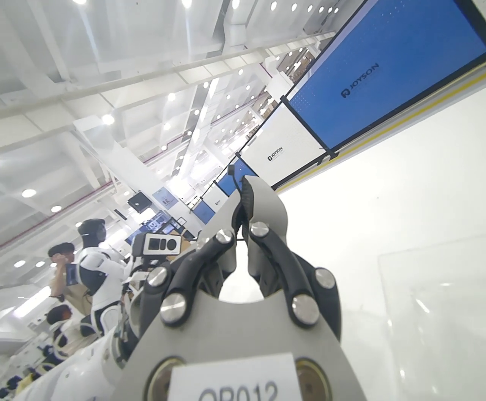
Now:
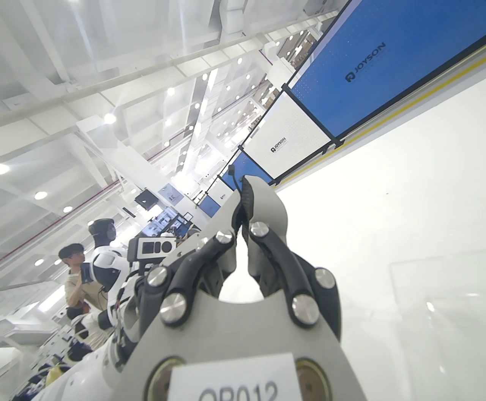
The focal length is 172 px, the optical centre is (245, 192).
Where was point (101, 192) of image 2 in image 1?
[93, 192]
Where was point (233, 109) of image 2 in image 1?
[232, 117]
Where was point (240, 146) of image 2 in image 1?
[238, 153]
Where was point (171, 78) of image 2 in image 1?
[173, 84]
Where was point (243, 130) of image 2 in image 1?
[241, 138]
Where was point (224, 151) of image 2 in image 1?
[221, 157]
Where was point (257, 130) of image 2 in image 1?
[255, 139]
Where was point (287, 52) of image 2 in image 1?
[286, 66]
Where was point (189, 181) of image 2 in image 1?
[184, 186]
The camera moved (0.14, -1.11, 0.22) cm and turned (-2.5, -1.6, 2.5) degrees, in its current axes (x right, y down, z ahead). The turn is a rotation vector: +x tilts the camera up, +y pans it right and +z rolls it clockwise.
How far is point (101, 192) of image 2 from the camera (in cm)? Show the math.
Match in image 1: (93, 192)
Lens distortion: small
Without the rotation = (93, 192) rotated by (2.5, 1.6, -2.5) degrees = (101, 191)
Disparity in y = 191 - 192 = -1 px, too small to triangulate
Depth by eye ≈ 703.2 cm
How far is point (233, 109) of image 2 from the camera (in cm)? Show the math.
Match in image 1: (232, 117)
Lens distortion: small
Without the rotation = (232, 117) rotated by (2.5, 1.6, -2.5) degrees = (233, 109)
Disparity in x = 233 - 233 = 0 px, too small to triangulate
Depth by eye ≈ 876.6 cm
